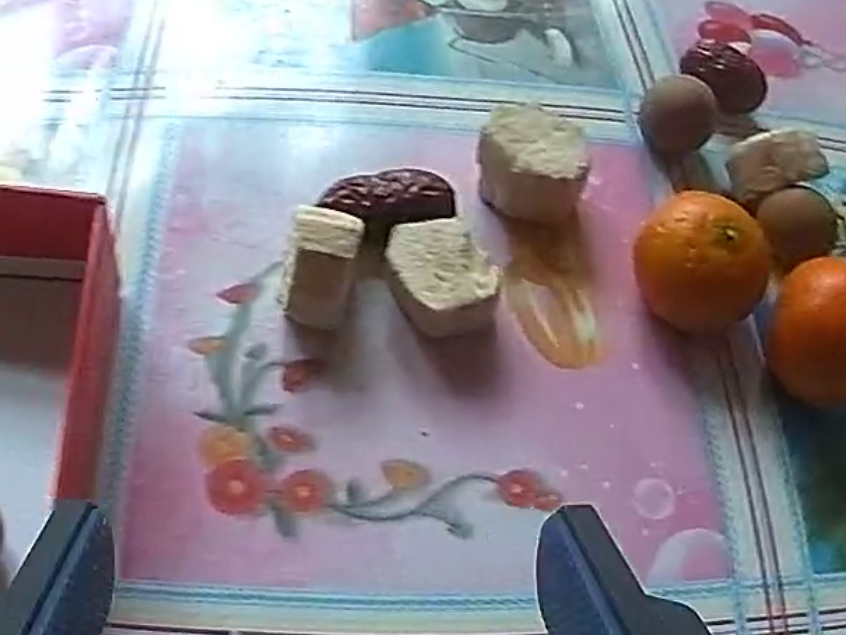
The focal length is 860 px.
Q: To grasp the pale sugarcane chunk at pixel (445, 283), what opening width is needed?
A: 24 millimetres
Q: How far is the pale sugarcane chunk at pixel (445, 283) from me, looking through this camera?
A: 186 millimetres
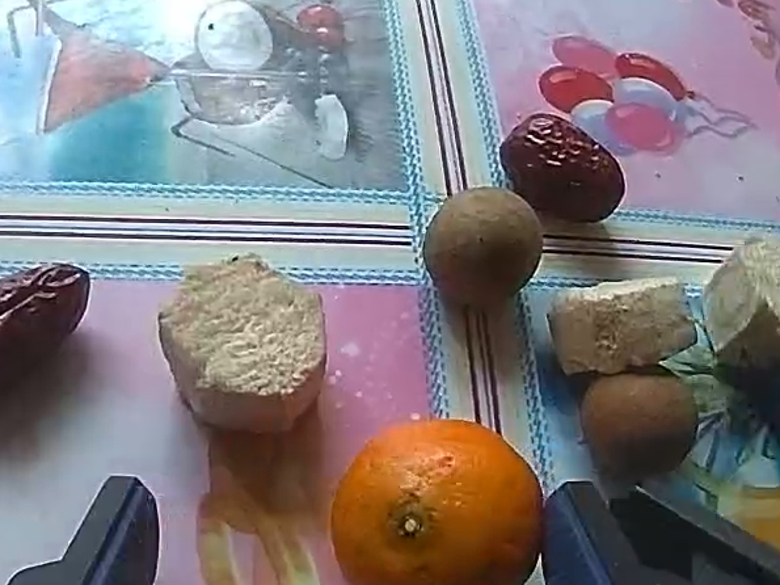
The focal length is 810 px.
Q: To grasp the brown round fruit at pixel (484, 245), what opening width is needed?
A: 23 millimetres
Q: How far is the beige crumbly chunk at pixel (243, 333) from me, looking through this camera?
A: 133 millimetres
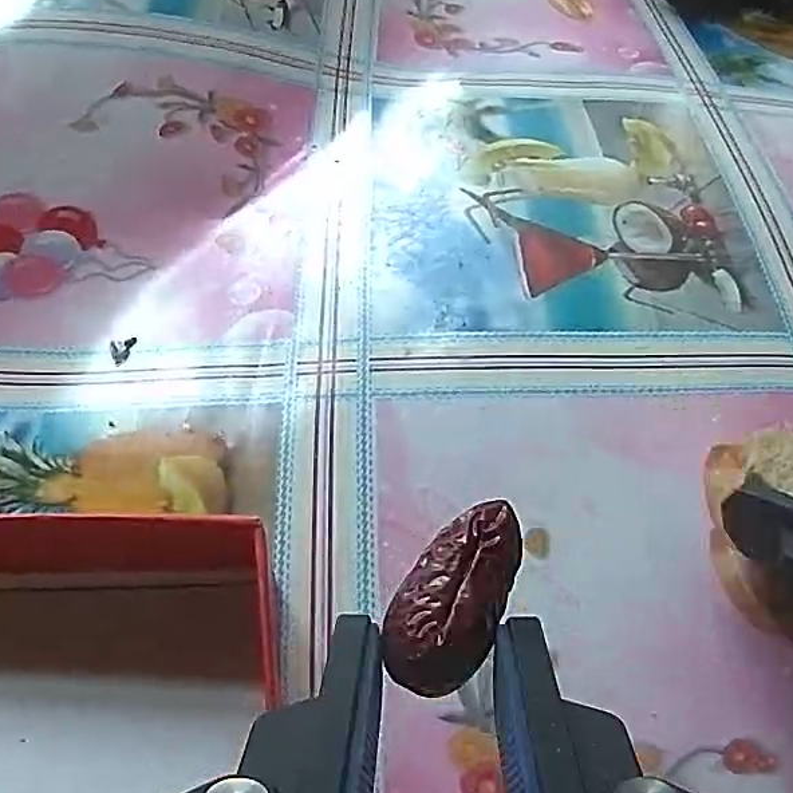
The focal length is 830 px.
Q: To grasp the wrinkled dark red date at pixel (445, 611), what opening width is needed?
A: 15 millimetres
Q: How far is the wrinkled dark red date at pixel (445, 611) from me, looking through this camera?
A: 120 millimetres
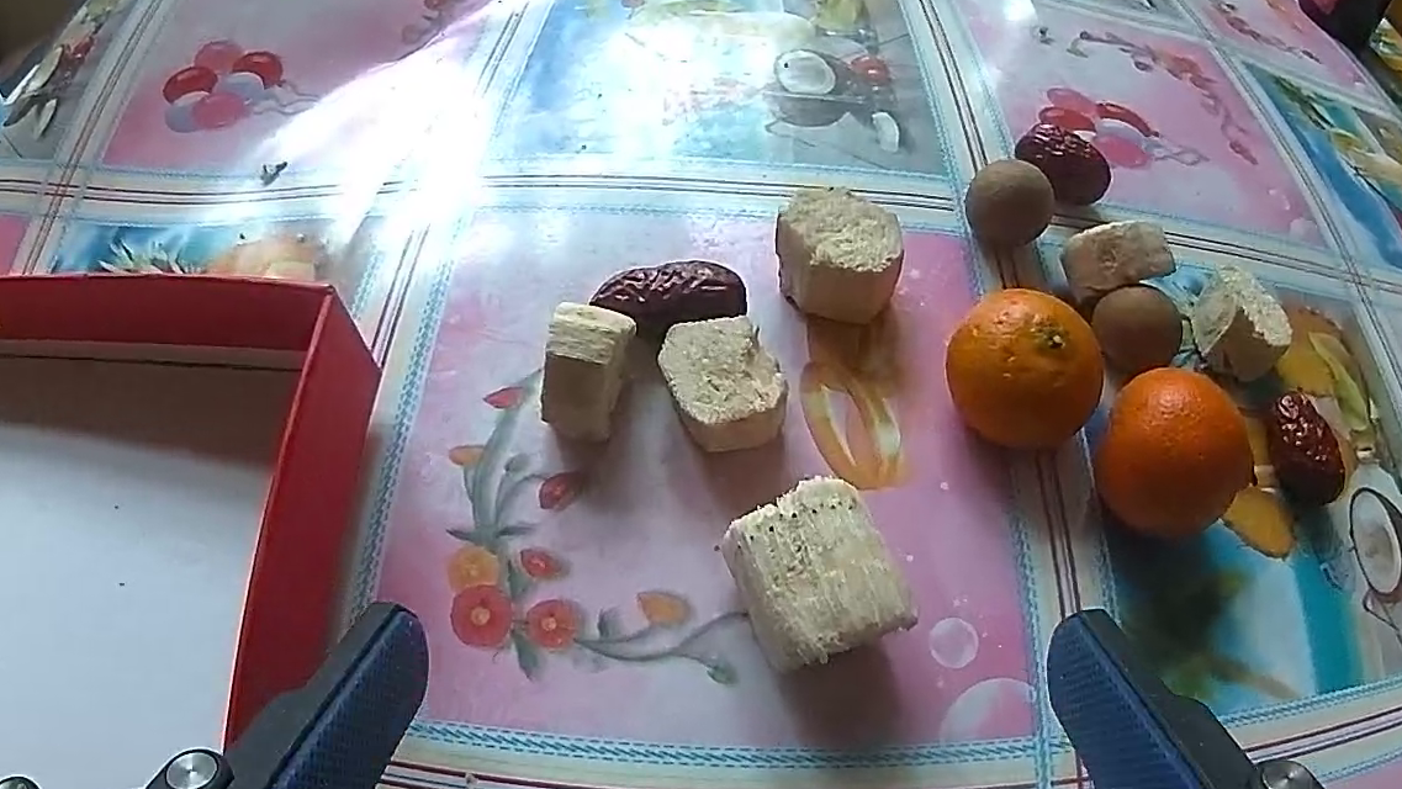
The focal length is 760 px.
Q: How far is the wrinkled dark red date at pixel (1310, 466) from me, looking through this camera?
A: 147 millimetres
